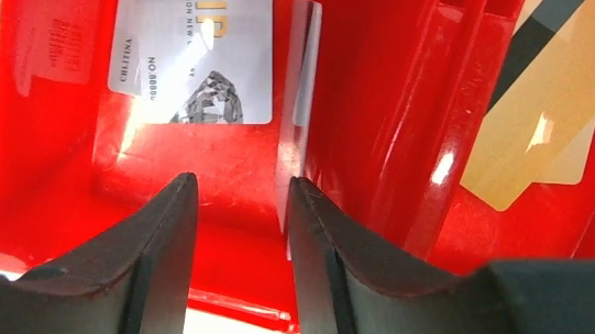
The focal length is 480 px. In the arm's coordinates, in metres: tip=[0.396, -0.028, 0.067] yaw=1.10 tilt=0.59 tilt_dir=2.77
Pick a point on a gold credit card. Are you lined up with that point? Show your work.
Gold credit card: pixel (579, 52)
Where the gripper would land: (250, 130)
Offset right in the picture ≈ 0.130 m
Offset up in the picture ≈ 0.036 m
Picture right, in the arm's axes = (cos(yaw), sin(yaw)) = (cos(1.10), sin(1.10)) = (0.454, 0.891)
Picture up, in the arm's axes = (-sin(yaw), cos(yaw)) = (-0.891, 0.454)
Move = offset right · picture right + offset up · picture up = 0.130 · (0.454, 0.891) + 0.036 · (-0.891, 0.454) = (0.027, 0.132) m
Goal = tip + move = (0.396, -0.028) + (0.027, 0.132) = (0.423, 0.104) m
Distance to move = √(0.027² + 0.132²) = 0.135 m
Lined up (within 0.02 m)? 0.135 ≥ 0.02, so no
